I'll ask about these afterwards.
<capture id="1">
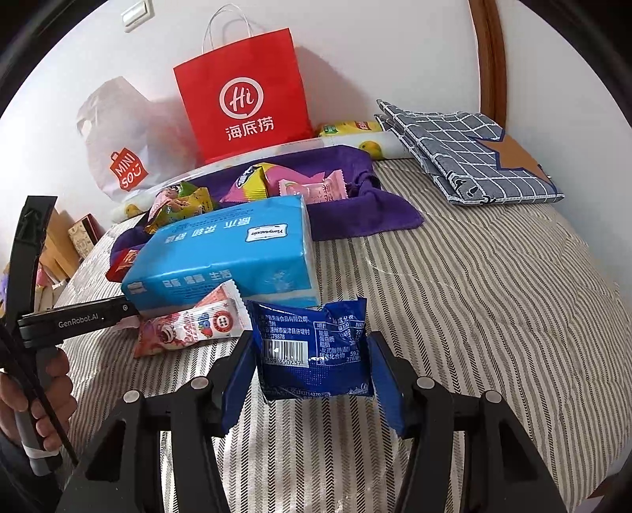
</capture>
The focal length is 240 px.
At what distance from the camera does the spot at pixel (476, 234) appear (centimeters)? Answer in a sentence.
Looking through the camera, the spot at pixel (476, 234) is about 20.8 centimeters away.
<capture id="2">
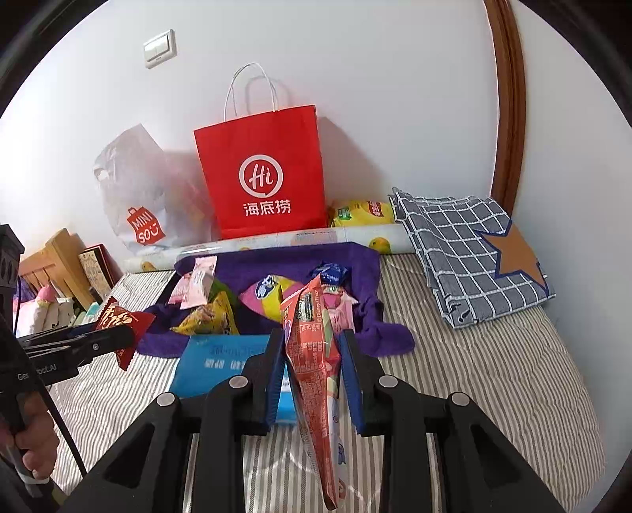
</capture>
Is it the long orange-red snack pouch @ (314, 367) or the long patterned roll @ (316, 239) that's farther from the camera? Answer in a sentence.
Of the long orange-red snack pouch @ (314, 367) and the long patterned roll @ (316, 239), the more remote from the camera is the long patterned roll.
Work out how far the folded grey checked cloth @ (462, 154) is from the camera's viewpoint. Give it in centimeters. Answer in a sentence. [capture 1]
The z-distance from the camera to the folded grey checked cloth @ (462, 154) is 29.2 centimeters.
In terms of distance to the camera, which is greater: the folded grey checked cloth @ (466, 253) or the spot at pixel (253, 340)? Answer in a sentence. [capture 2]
Of the folded grey checked cloth @ (466, 253) and the spot at pixel (253, 340), the one with the larger depth is the folded grey checked cloth @ (466, 253).
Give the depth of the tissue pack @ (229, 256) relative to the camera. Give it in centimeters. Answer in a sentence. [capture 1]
By my estimate, the tissue pack @ (229, 256) is 14.7 centimeters from the camera.
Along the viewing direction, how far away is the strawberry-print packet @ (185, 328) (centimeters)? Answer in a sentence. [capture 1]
The range from the camera to the strawberry-print packet @ (185, 328) is 15.3 centimeters.
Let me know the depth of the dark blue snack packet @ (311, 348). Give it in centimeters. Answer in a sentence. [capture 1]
From where the picture was taken, the dark blue snack packet @ (311, 348) is about 10.0 centimeters away.
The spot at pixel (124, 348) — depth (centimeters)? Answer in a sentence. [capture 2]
The spot at pixel (124, 348) appears at a camera distance of 14.3 centimeters.
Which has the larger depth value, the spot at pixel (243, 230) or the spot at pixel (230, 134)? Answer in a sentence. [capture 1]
Of the spot at pixel (243, 230) and the spot at pixel (230, 134), the one sitting further away is the spot at pixel (230, 134).
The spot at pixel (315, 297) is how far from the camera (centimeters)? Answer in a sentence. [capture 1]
The range from the camera to the spot at pixel (315, 297) is 17.0 centimeters.
